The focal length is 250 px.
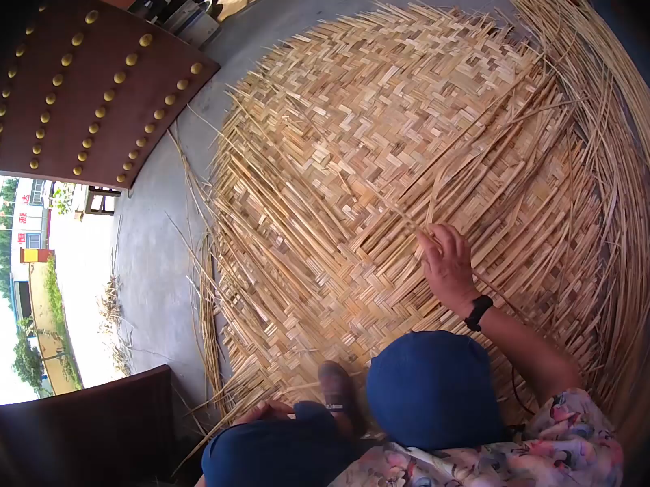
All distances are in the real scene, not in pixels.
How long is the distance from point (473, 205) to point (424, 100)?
0.311 m

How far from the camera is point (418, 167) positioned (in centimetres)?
56.6

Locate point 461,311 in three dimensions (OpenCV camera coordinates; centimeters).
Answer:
(24.1, 11.7, 38.1)

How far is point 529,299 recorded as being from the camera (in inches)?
16.66

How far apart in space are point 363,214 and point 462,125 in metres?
0.358

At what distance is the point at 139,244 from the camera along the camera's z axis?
1148 mm

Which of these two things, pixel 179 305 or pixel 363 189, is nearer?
pixel 363 189

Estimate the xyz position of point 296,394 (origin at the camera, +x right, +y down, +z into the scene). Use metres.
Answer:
(-0.089, 0.462, 0.662)

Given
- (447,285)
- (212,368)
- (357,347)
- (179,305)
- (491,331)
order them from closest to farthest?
(491,331) < (447,285) < (357,347) < (212,368) < (179,305)

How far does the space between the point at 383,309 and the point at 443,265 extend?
0.732ft

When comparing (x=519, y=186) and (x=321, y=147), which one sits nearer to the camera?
(x=519, y=186)

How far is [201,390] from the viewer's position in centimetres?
89.1

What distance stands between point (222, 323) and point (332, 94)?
835 mm

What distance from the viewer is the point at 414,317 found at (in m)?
0.548

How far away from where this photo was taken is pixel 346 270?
61.7 cm

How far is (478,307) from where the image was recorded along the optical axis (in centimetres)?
35.6

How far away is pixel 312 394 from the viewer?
639mm

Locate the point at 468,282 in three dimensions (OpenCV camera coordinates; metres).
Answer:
(0.259, 0.068, 0.393)

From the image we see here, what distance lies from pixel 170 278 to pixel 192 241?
26.7 centimetres

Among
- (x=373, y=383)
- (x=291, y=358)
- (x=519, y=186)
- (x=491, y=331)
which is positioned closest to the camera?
(x=373, y=383)

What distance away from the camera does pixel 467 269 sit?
399 mm

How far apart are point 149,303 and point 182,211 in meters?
0.592
